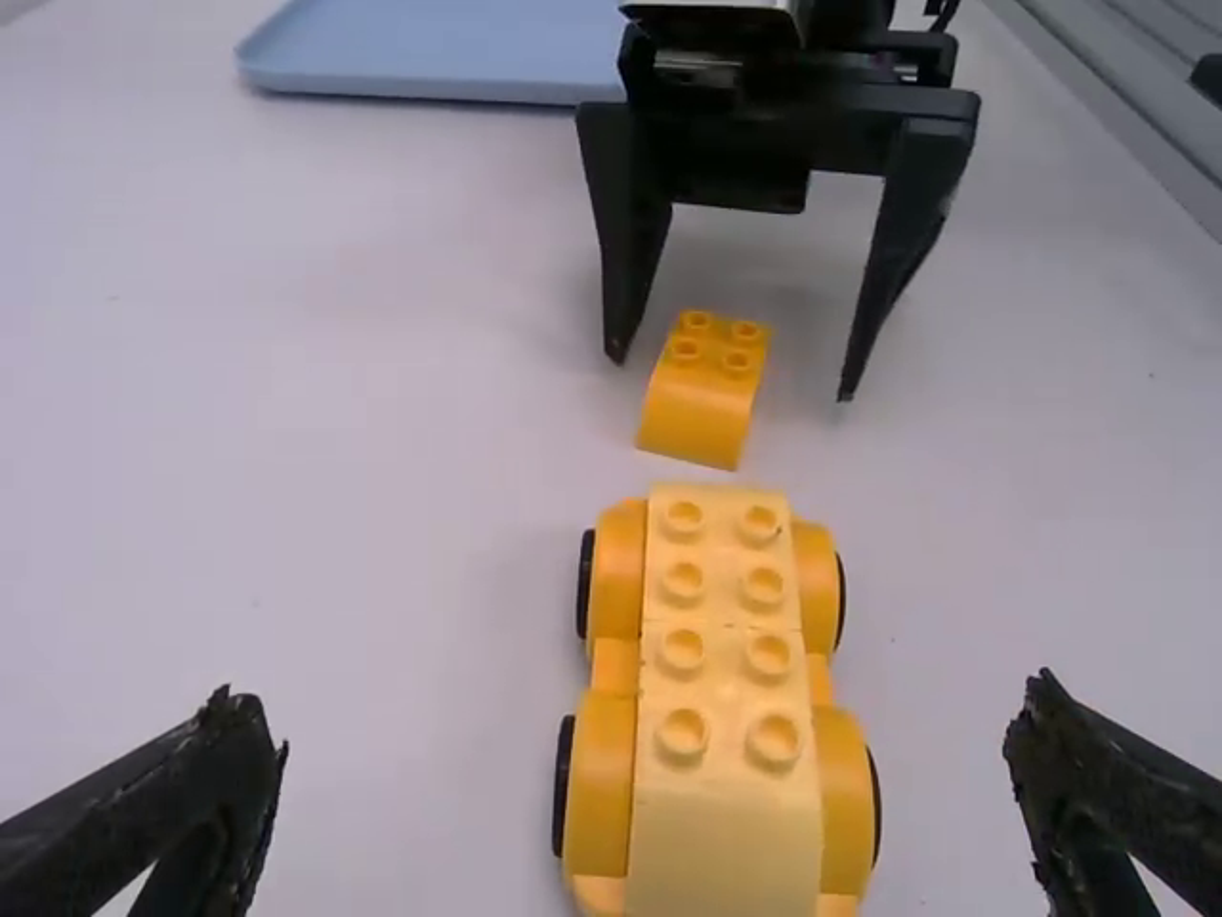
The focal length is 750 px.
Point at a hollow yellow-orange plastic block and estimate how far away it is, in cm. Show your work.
Position in the image: (711, 363)
Edge pixels: (653, 374), (753, 399)
Size in the image = sqrt((753 - 653)^2 + (399 - 374)^2) = 103 px
True size ≈ 3.1 cm
Depth = focal length * true size / size in the image = 750 * 3.1 / 103 = 22.6 cm
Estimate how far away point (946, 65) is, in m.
0.21
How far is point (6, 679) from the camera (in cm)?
17.3
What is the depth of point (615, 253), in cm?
23.5
